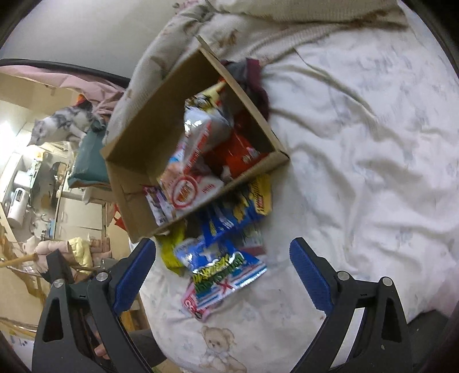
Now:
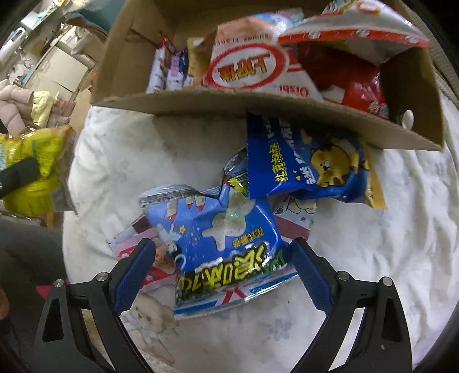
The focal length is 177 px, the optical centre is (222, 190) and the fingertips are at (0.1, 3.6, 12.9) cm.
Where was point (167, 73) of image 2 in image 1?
[160, 205]
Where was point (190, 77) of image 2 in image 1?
[171, 204]
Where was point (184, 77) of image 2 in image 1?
[169, 204]
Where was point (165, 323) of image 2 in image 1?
[228, 340]
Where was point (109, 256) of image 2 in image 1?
[184, 318]
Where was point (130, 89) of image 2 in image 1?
[148, 226]
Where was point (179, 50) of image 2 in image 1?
[157, 187]
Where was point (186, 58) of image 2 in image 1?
[163, 192]
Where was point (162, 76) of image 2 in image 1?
[158, 209]
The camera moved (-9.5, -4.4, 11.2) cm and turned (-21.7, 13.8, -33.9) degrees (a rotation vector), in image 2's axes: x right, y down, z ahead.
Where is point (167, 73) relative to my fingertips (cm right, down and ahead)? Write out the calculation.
In image 1: (160, 205)
Lens distortion: too large to triangulate
Depth ≈ 17.1 cm
Right of the camera ≈ -6.6 cm
Down from the camera ≈ -14.1 cm
From the fingertips = (right, down, depth) - fingertips = (-6.6, -14.1, 17.1) - (0.1, 3.6, 12.9) = (-6.7, -17.7, 4.2) cm
If I closed now, would that point be between the fingertips? no
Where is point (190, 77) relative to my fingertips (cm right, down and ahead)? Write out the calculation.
In image 1: (171, 204)
Lens distortion: significant, but it mostly cancels in the depth
Corrected for the turn = (171, 204) rotated by (21.7, -13.8, 33.9) degrees = (139, 85)
Disparity in x = 139 - 190 = -51 px
Pixels from centre = 139 - 222 = -83 px
Depth = (focal length × move right - pixels from centre × move ahead) / disparity = (177 × (-9.5) - (-83) × 11.2) / (-51) = (-1681.5 - (-929.6)) / (-51) = -751.9 / (-51) = 14.7 cm
Right of the camera ≈ -3.1 cm
Down from the camera ≈ -11.2 cm
From the fingertips = (right, down, depth) - fingertips = (-3.1, -11.2, 14.7) - (0.1, 3.6, 12.9) = (-3.2, -14.8, 1.8) cm
If I closed now, would that point be between the fingertips? no
